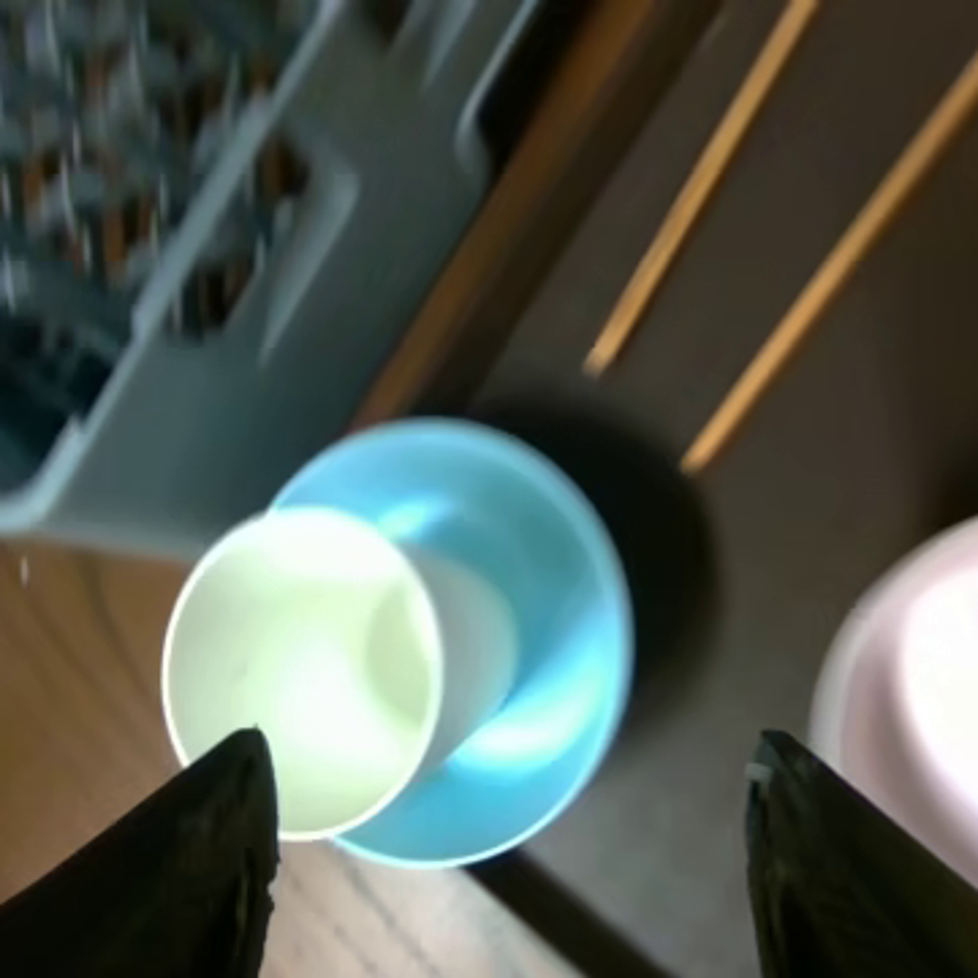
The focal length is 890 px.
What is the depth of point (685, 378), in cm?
27.3
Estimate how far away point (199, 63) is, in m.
0.336
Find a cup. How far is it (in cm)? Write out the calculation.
Pixel: (340, 637)
Endpoints: (196, 565), (443, 756)
Apparent size = sqrt((443 - 196)^2 + (756 - 565)^2) = 312 px
True size ≈ 7.7 cm
Distance = focal length * true size / apparent size = 890 * 7.7 / 312 = 22.0 cm
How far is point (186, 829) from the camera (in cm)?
7.1
